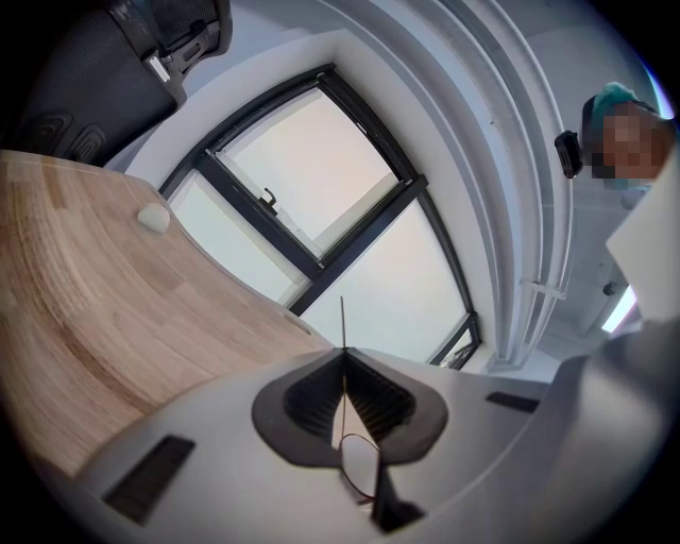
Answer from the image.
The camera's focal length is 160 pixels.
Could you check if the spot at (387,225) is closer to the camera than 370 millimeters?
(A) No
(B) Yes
A

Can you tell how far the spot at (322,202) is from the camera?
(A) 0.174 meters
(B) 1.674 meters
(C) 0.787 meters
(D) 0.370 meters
C

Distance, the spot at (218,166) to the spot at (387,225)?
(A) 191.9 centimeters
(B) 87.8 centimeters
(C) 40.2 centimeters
B

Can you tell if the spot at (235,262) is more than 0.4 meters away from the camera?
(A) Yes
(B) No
A

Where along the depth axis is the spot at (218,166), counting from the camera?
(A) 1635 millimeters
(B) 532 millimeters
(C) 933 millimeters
B

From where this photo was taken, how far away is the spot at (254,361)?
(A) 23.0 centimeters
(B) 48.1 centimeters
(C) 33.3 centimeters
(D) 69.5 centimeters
A

